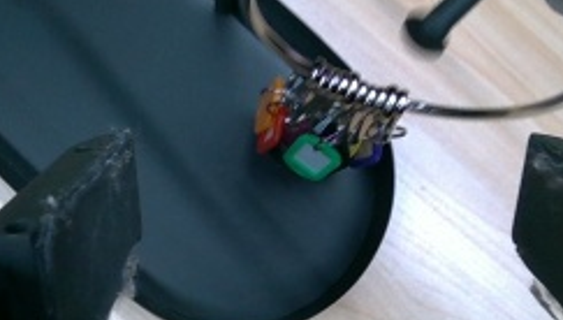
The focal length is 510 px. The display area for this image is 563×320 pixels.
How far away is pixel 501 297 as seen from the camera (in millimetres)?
279

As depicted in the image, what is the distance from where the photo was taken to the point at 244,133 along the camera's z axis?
273 mm

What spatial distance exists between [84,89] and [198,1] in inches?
3.14

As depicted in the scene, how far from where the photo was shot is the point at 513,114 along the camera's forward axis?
0.299 metres

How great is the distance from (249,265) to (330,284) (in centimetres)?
4.4

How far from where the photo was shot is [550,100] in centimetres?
30.5

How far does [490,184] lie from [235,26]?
0.172 m

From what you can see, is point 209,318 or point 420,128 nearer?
point 209,318

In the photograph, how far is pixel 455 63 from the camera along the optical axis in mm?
302

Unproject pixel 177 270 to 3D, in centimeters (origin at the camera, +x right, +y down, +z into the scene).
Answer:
(-5.3, 5.6, 25.7)

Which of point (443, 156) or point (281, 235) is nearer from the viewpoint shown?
point (281, 235)

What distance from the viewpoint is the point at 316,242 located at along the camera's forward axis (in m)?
0.268

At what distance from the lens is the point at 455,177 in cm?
28.8

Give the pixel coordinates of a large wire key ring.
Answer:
[443,84]

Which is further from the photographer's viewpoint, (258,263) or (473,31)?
(473,31)

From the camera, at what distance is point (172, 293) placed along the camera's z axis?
25.5cm

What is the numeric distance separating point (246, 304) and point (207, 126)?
0.312 ft

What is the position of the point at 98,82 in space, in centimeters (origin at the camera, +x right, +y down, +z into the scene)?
(-9.7, -4.1, 26.7)
